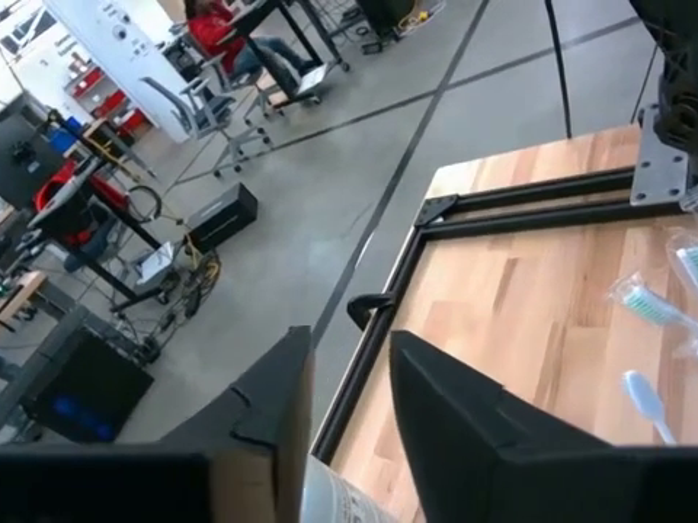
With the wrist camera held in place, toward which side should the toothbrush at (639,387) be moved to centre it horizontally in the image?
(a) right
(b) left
(b) left

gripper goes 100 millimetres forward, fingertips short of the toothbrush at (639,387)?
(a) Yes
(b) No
(a) Yes

